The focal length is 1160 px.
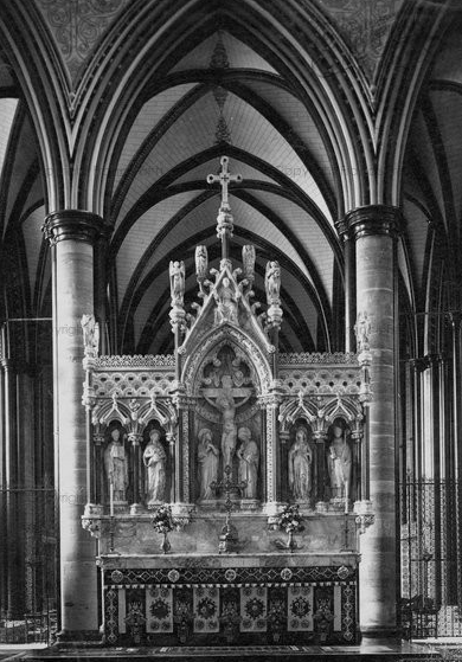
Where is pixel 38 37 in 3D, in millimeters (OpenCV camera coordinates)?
(-2760, -4212, 16606)

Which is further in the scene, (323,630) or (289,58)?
(289,58)

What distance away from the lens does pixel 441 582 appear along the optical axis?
23590 mm

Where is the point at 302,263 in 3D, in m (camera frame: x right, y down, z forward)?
(1.76, -1.66, 28.44)

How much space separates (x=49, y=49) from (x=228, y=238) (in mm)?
4214

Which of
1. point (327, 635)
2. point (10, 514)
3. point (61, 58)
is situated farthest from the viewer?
point (10, 514)

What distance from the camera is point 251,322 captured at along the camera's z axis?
14.6m

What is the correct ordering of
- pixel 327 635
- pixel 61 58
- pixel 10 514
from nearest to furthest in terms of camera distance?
pixel 327 635 < pixel 61 58 < pixel 10 514

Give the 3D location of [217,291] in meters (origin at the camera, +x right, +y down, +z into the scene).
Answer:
(-0.17, -0.49, 14.62)

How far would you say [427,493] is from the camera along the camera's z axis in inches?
1107

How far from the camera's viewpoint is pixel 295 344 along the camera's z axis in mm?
34729

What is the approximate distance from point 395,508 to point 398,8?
281 inches

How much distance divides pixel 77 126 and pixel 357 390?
5780mm

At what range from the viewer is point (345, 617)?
14285 mm

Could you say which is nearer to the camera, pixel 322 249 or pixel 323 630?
pixel 323 630

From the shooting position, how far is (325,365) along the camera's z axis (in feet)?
48.2

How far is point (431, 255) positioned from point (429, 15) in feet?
29.4

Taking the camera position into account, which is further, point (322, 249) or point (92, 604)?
point (322, 249)

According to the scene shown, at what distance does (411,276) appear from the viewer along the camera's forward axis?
1011 inches

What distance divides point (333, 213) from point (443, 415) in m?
6.31

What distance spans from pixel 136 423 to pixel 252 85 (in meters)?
9.19

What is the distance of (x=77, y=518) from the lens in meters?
16.0

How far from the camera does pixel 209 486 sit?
14557 millimetres
